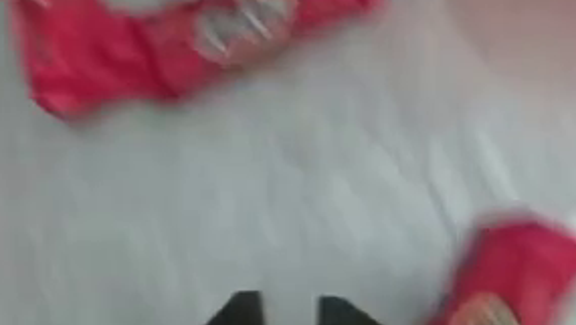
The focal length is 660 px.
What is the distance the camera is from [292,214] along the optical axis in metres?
0.21

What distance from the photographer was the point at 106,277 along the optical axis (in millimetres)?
214

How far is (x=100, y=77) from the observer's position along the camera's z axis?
0.22 meters

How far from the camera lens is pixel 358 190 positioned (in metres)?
0.21

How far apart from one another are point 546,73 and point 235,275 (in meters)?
0.12

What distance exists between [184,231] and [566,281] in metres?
0.12

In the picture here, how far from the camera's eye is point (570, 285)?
19.1cm

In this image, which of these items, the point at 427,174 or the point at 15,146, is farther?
the point at 15,146

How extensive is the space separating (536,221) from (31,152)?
169 mm

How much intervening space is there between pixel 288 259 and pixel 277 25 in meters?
0.07

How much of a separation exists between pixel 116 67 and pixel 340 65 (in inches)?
2.92

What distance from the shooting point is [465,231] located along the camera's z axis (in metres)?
0.20

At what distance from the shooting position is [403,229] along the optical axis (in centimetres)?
20.5

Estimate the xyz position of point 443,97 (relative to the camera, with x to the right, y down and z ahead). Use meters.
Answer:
(0.048, -0.020, 0.213)

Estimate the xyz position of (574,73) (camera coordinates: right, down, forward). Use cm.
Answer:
(8.7, -2.7, 20.9)

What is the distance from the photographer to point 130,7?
0.23 m

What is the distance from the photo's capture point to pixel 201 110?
223 millimetres

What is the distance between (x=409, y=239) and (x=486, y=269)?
2.4 cm

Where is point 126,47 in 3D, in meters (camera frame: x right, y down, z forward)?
(-0.054, -0.038, 0.215)
